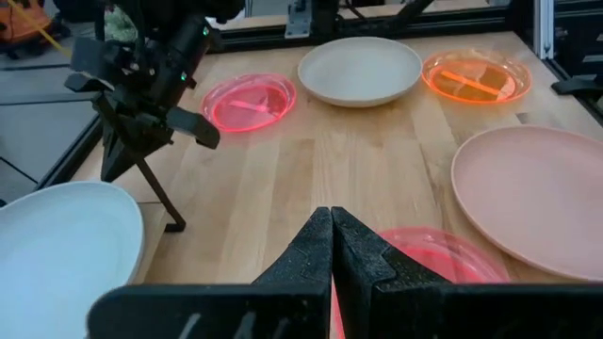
How far is the neon-pink plate at <248, 103> displaced sideways from the gripper fingers?
Left: 10.2cm.
From the jaws, how far left or right is the pink plate at <529, 168>?
Right: 24.8cm.
How far past the fingertips, in the pointing direction, is the pink plate at <529, 168>?
Around 23.2cm.
Along the gripper's forward direction, how far do the fingertips have left to the neon-pink plate at <248, 103>?
Around 41.0cm.
